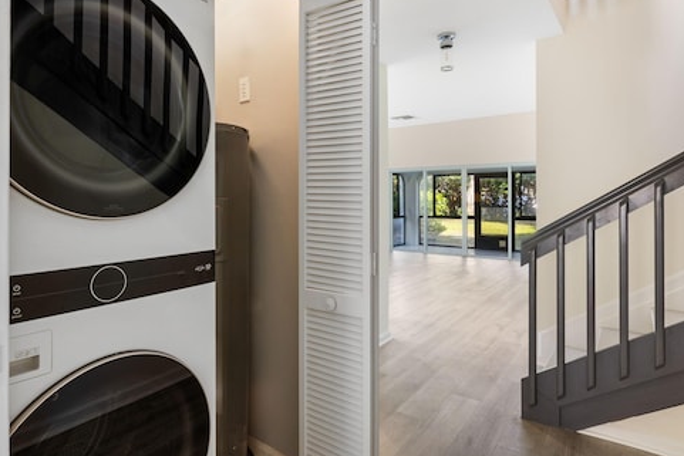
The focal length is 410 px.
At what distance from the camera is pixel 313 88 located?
1.54 meters

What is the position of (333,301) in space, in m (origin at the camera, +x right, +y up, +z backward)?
(-0.04, -0.27, -1.55)

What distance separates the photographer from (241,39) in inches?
78.6

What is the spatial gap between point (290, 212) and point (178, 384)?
1.04 metres

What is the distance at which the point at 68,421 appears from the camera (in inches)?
31.6

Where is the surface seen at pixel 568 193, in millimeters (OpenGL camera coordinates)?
(1749, 280, -3394)

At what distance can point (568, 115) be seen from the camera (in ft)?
11.0

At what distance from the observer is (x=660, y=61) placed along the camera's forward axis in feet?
9.47

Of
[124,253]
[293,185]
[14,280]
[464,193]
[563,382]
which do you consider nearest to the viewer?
[14,280]

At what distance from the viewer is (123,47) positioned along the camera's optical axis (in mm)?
830

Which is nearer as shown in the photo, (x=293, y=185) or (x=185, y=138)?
(x=185, y=138)

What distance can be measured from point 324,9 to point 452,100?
15.8ft

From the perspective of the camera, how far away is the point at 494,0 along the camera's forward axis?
262 cm

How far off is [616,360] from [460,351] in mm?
1309

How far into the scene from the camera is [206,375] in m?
1.07

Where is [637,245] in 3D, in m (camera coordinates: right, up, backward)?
(2.01, -0.10, -3.05)

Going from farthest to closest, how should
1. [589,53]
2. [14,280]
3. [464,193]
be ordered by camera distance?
[464,193]
[589,53]
[14,280]

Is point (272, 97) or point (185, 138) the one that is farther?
point (272, 97)

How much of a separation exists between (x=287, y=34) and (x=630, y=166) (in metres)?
2.61

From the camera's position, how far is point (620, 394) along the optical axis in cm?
236

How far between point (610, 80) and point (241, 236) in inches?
115

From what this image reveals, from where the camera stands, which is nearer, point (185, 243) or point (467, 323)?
point (185, 243)

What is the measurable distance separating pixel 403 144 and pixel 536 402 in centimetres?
663
